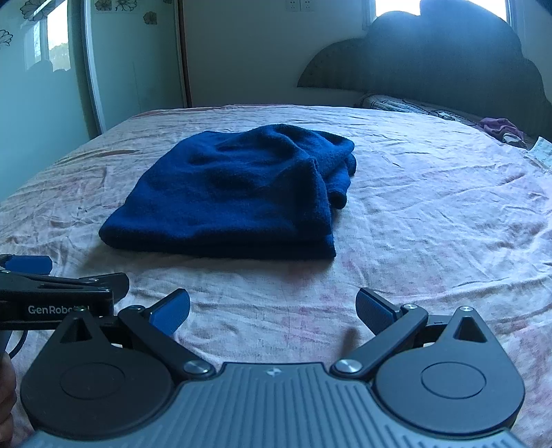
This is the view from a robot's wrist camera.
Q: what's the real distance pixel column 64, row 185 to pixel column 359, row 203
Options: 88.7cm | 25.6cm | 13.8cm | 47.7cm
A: 47.7cm
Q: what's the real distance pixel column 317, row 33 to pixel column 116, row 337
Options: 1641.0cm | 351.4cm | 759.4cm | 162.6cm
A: 162.6cm
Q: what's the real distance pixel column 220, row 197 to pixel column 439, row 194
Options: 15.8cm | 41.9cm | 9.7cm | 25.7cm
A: 25.7cm
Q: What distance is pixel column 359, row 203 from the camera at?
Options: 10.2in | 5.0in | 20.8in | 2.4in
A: 10.2in
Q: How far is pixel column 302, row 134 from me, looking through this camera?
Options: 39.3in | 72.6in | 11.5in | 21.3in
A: 11.5in
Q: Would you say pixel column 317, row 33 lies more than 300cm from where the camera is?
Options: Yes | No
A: No
